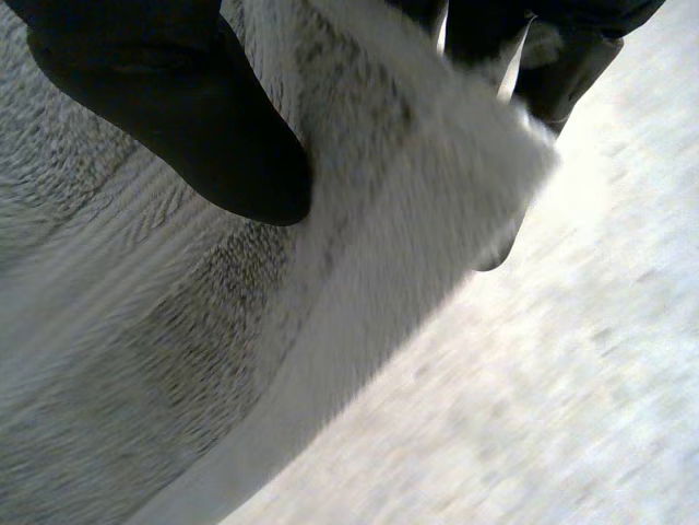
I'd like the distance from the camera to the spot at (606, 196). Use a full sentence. The camera is separated from the spot at (606, 196) by 26.4in.
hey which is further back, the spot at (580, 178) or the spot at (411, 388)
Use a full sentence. Of the spot at (580, 178) and the spot at (411, 388), the one farther from the camera is the spot at (580, 178).
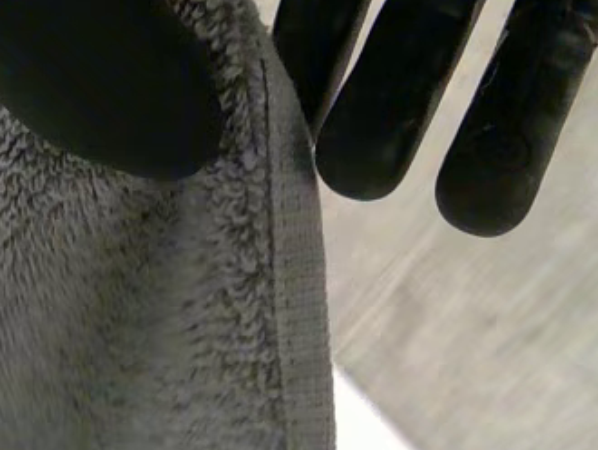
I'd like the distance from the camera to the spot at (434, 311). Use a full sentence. The camera is separated from the spot at (434, 311) by 27.6in.
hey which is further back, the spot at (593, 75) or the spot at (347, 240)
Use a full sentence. Of the spot at (593, 75) and the spot at (347, 240), the one farther from the camera is the spot at (347, 240).
